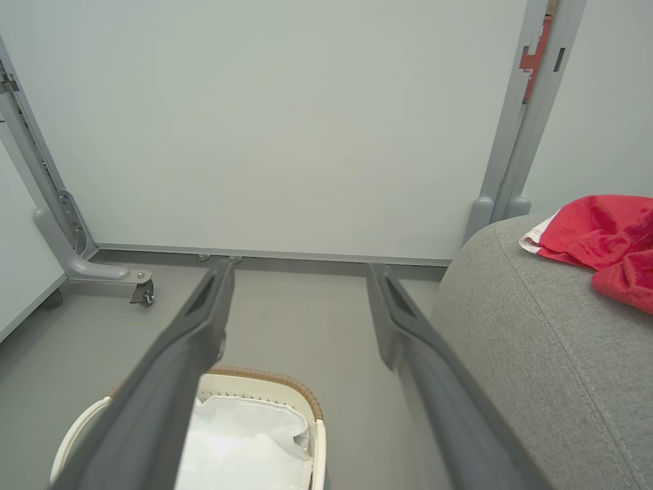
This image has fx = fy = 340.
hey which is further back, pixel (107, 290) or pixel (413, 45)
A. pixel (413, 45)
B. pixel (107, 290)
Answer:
B.
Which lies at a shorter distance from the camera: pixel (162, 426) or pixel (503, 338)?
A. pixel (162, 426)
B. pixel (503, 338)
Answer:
A.
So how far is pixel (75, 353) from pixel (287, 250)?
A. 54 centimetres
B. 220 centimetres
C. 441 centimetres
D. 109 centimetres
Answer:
A.
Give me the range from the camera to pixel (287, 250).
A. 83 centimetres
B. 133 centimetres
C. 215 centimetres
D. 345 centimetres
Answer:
A.
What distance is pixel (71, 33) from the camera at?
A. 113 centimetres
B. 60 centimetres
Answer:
B.
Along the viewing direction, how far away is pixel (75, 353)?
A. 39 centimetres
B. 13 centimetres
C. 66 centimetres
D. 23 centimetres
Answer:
C.
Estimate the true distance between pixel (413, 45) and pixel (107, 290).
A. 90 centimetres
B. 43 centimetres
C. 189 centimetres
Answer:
A.
